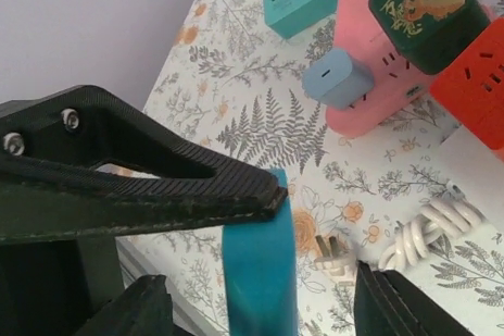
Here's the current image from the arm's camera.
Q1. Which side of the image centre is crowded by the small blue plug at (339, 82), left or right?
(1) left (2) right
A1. (2)

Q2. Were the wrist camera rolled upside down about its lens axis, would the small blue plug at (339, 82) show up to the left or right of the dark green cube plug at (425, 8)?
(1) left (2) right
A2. (2)

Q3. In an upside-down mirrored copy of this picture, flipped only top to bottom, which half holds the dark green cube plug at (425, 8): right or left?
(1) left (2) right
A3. (2)

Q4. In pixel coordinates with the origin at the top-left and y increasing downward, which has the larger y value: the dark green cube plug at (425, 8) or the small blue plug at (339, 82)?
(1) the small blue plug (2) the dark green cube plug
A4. (1)

